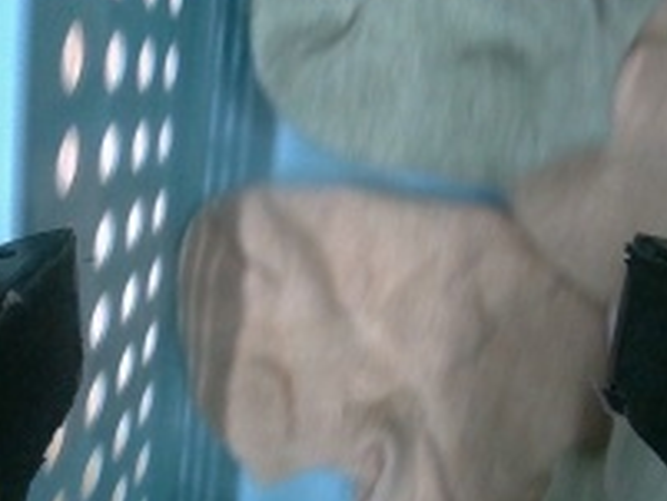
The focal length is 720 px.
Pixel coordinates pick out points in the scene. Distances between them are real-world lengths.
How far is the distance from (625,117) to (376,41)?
5.1 cm

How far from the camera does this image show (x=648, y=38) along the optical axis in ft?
0.463

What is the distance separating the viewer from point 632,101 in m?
0.145

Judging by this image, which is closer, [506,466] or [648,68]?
[648,68]

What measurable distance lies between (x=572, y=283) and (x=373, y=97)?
0.203 feet

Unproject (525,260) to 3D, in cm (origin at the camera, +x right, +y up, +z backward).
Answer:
(4.3, -0.2, -16.8)

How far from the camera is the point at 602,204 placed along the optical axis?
0.501ft

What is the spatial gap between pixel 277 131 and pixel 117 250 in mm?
52

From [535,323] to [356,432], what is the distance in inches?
1.94

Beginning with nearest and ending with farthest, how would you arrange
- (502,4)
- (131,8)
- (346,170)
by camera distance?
(131,8) → (502,4) → (346,170)

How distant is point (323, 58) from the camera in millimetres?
150

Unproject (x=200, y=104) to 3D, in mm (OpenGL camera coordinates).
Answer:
(-30, 33, -161)

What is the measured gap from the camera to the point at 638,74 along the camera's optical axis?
0.143m

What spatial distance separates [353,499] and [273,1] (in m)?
0.122

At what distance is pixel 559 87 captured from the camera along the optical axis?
146 mm

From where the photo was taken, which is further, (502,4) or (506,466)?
(506,466)

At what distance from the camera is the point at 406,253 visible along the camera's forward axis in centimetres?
16.8

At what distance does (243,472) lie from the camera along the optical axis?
0.185 meters

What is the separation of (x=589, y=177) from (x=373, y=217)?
4.6 centimetres

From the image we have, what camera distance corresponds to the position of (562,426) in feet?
0.574

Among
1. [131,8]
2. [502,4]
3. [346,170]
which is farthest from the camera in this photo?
[346,170]

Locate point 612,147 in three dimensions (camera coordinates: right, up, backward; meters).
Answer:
(0.055, 0.021, -0.148)

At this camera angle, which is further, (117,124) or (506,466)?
(506,466)
